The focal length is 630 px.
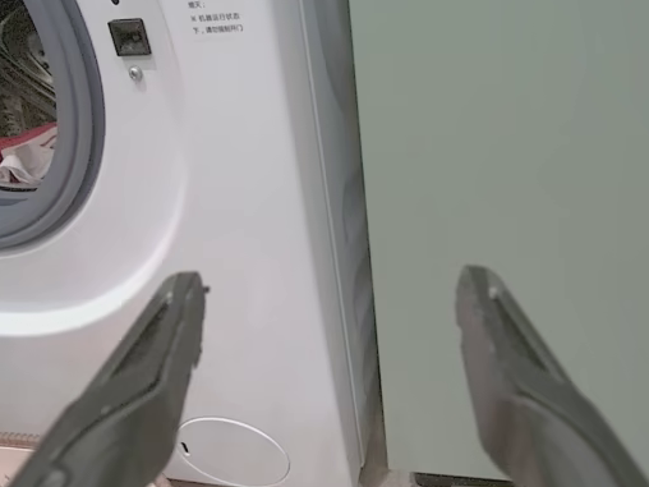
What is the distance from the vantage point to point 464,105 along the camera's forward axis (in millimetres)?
345

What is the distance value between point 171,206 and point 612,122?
0.936 feet

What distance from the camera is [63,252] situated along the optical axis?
508mm

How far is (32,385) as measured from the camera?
0.601 m

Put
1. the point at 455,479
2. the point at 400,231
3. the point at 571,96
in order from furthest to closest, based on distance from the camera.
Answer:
the point at 455,479, the point at 400,231, the point at 571,96

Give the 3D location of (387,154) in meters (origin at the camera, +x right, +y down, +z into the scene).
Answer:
(0.039, -0.053, 0.374)

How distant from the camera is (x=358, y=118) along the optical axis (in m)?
0.386

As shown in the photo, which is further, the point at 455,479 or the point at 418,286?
the point at 455,479

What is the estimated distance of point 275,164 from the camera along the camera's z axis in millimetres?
388

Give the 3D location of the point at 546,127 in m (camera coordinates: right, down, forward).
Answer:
(0.125, -0.064, 0.344)

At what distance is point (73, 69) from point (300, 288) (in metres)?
0.214

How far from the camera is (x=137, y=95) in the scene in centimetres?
39.8

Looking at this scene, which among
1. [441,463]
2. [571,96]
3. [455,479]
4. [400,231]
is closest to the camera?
[571,96]

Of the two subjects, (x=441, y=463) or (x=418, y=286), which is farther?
(x=441, y=463)

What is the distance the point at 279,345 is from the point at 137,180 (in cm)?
16.8

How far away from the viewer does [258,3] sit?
1.064ft

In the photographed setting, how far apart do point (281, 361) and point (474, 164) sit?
0.235 m

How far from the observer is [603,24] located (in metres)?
0.304

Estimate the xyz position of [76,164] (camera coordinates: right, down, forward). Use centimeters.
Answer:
(-17.8, -5.6, 44.1)

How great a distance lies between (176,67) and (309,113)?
0.087 meters

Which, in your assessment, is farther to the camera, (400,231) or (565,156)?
(400,231)

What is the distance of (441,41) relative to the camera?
0.324 meters

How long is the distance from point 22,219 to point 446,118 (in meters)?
0.341
